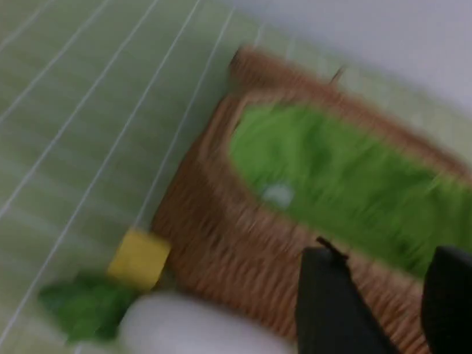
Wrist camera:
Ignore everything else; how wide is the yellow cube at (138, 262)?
Looks like 3.5 cm.
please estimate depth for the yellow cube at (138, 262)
The yellow cube at (138, 262) sits about 36.2 cm away.
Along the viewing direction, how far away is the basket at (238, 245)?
Roughly 33.7 cm from the viewpoint.
